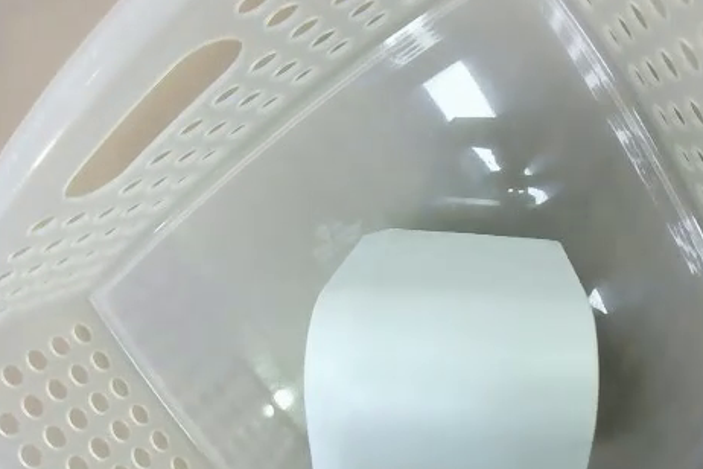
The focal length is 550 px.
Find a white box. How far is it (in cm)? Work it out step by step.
Position in the image: (452, 376)
Endpoints: (308, 437), (592, 437)
Size in pixels = 592 - 308 = 284 px
True size ≈ 4.2 cm
Depth = focal length * true size / size in pixels = 550 * 4.2 / 284 = 8.1 cm
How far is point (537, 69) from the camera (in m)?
0.135
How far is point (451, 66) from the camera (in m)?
0.140
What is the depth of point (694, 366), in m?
0.147
